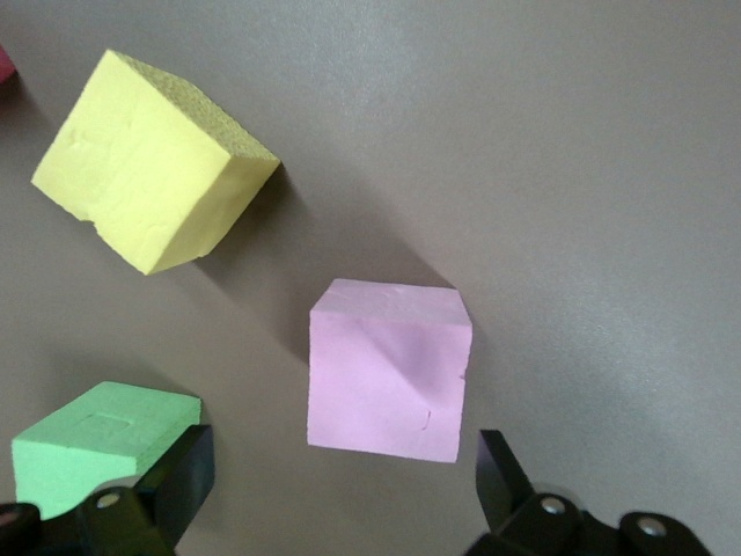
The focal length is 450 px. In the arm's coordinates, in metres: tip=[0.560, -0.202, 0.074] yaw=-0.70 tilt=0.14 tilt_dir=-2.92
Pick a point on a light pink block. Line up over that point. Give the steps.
Light pink block: at (388, 372)
Spot straight below the gripper: (353, 423)
Error right in the picture ~ 0.015 m
Error up in the picture ~ 0.024 m
Picture right, in the arm's axes = (cos(yaw), sin(yaw)) = (cos(-0.70), sin(-0.70)) = (0.765, -0.644)
Picture up, in the arm's axes = (-sin(yaw), cos(yaw)) = (0.644, 0.765)
Move = error right * picture right + error up * picture up = 0.015 * (0.765, -0.644) + 0.024 * (0.644, 0.765) = (0.027, 0.009) m
Goal = tip + move = (0.560, -0.202) + (0.027, 0.009) = (0.587, -0.193) m
Distance to move = sqrt(0.027**2 + 0.009**2) = 0.028 m
Already lined up (within 0.02 m)? 0.028 >= 0.02, so no
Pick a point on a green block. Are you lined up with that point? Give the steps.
Green block: at (98, 446)
Spot straight below the gripper: (353, 423)
Error right in the picture ~ -0.120 m
Error up in the picture ~ -0.019 m
Picture right, in the arm's axes = (cos(yaw), sin(yaw)) = (cos(-0.70), sin(-0.70)) = (0.765, -0.644)
Picture up, in the arm's axes = (-sin(yaw), cos(yaw)) = (0.644, 0.765)
Move = error right * picture right + error up * picture up = -0.120 * (0.765, -0.644) + (-0.019) * (0.644, 0.765) = (-0.104, 0.063) m
Goal = tip + move = (0.560, -0.202) + (-0.104, 0.063) = (0.456, -0.139) m
Distance to move = sqrt((-0.104)**2 + 0.063**2) = 0.122 m
Lined up (within 0.02 m)? 0.122 >= 0.02, so no
